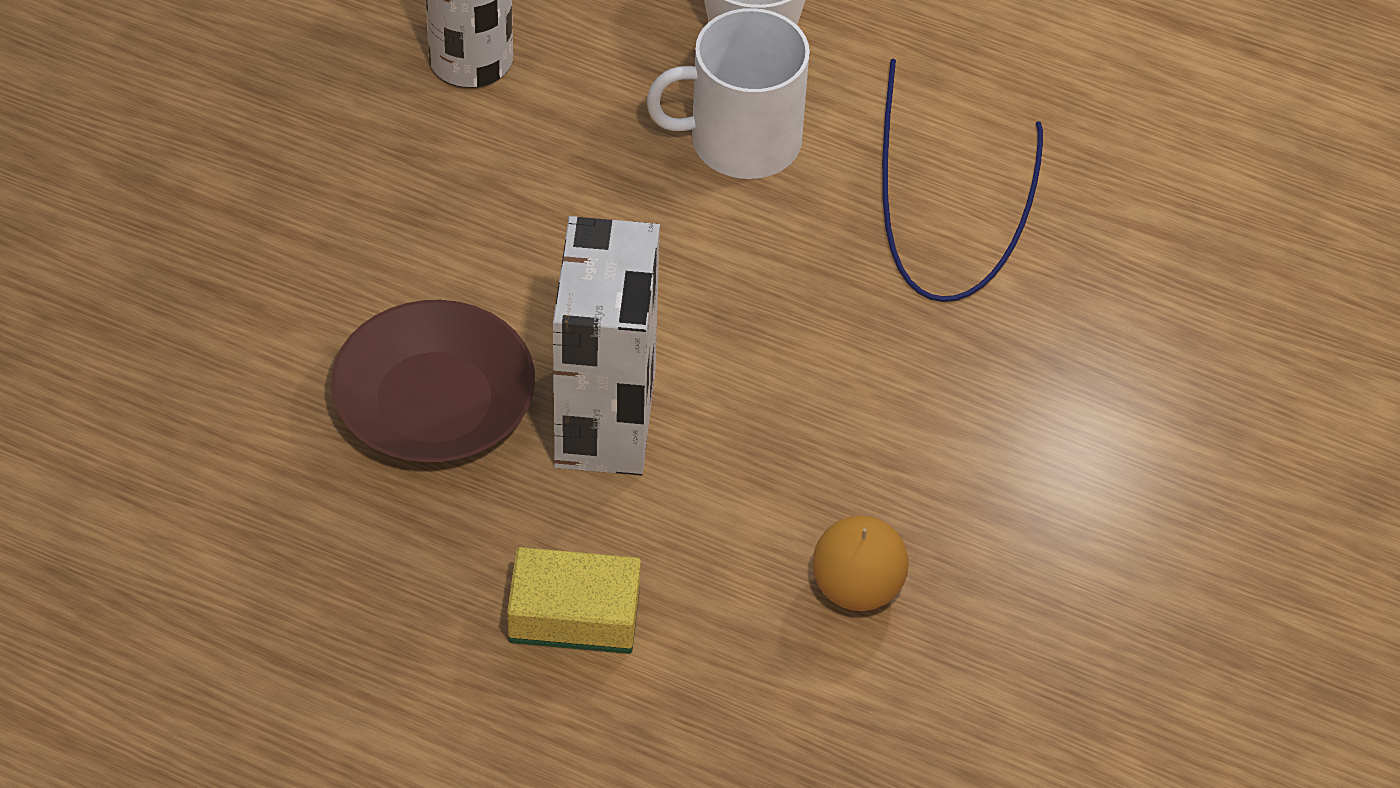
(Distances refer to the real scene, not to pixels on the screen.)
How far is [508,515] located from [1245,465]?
1.737 ft

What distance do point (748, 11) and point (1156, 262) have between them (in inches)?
14.22

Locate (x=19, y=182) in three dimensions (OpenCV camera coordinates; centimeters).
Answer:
(-51.5, -16.0, 240.7)

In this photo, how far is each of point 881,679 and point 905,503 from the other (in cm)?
14.8

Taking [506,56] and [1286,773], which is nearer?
[1286,773]

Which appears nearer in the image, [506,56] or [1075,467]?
[1075,467]

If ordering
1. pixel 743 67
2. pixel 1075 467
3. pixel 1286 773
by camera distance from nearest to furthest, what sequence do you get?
pixel 1286 773 → pixel 1075 467 → pixel 743 67

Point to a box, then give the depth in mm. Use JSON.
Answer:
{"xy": [605, 344], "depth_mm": 2142}

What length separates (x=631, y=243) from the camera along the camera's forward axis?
7.119 ft

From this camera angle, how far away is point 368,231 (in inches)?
94.01

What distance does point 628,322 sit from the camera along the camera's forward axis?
6.984 feet

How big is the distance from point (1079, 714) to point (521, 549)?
39.6 cm

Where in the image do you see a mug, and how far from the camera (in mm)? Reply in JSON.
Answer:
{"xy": [735, 113], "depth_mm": 2373}

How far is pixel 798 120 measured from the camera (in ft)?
7.90

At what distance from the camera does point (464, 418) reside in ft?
7.48

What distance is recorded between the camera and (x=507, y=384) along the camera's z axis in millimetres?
2292

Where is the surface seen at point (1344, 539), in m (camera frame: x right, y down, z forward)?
(0.455, 0.103, 2.245)

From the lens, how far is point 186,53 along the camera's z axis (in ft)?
8.17

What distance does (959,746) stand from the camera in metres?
2.13
